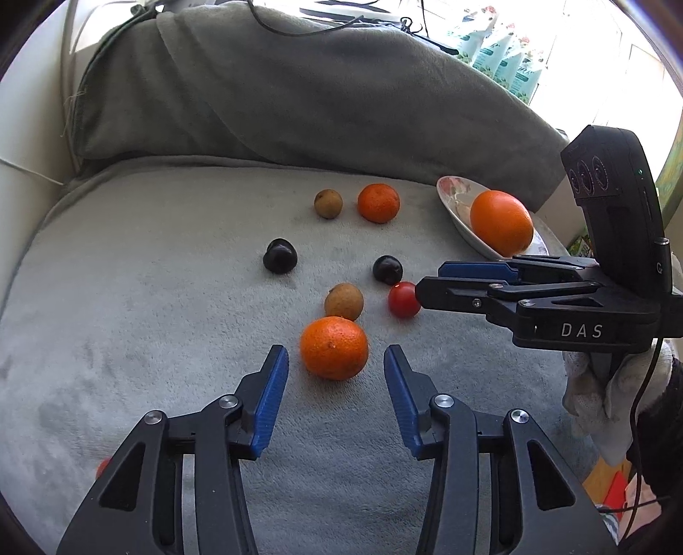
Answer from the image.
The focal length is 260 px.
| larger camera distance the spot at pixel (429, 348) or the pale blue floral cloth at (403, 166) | Pale blue floral cloth not visible. |
| the spot at pixel (244, 68) depth value (cm) | 18.0 |
| pixel of the mandarin | (334, 348) |
| distance from camera to the spot at pixel (203, 406) (cm) | 11.3 |
